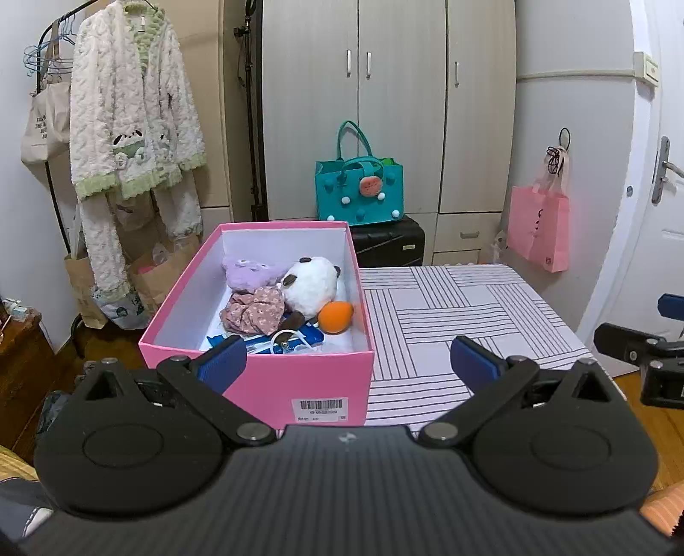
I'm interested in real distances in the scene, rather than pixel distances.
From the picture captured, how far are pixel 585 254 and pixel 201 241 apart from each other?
4.981 ft

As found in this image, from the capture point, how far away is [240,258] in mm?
498

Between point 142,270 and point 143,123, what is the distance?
21.76 inches

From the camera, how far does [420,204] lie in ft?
4.186

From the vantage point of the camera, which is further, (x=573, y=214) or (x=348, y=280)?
(x=573, y=214)

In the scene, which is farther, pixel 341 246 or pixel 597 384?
pixel 341 246

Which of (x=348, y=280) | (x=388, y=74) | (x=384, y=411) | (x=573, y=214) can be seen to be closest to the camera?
(x=384, y=411)

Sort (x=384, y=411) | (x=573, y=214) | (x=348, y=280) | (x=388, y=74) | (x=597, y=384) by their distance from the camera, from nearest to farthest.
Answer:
(x=597, y=384) < (x=384, y=411) < (x=348, y=280) < (x=573, y=214) < (x=388, y=74)

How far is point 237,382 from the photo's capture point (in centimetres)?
24.3

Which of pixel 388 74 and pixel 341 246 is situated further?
pixel 388 74

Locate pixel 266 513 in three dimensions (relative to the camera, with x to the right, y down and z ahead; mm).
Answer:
(-11, 36, 35)

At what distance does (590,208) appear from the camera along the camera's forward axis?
78.7cm

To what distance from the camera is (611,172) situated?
67.4cm

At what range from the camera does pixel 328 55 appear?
95.1cm

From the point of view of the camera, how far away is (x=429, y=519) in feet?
0.111

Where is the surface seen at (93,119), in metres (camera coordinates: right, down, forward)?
(-0.644, -0.371, 0.562)

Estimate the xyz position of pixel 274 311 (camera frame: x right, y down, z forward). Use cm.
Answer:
(-8.6, 5.7, 38.1)

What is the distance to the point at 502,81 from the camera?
3.478ft

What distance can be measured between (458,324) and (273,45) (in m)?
1.052

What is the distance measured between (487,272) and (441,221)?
78.9 cm

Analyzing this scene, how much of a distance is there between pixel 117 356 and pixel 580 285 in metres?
1.889

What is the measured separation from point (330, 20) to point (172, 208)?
926 millimetres

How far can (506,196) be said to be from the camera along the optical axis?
1305 mm
